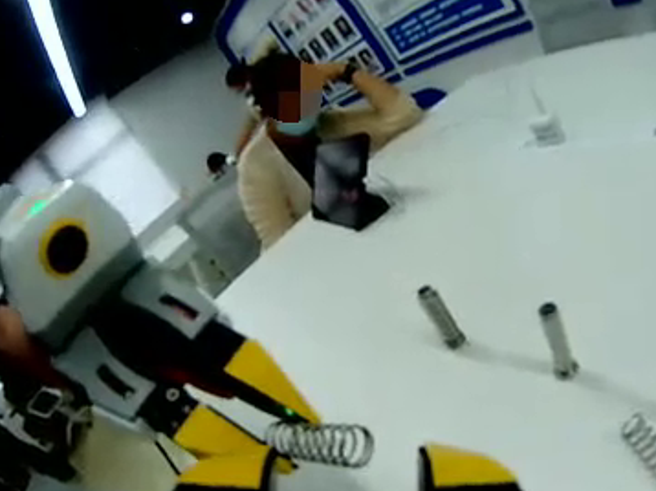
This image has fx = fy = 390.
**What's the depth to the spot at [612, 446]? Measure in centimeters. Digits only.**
13.9

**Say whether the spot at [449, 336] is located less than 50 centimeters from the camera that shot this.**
Yes.

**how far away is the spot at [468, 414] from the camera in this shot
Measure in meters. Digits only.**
0.220

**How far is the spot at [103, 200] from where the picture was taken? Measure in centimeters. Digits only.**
16.2

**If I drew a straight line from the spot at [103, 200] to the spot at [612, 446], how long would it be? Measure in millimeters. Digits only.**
285

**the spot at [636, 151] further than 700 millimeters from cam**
No.

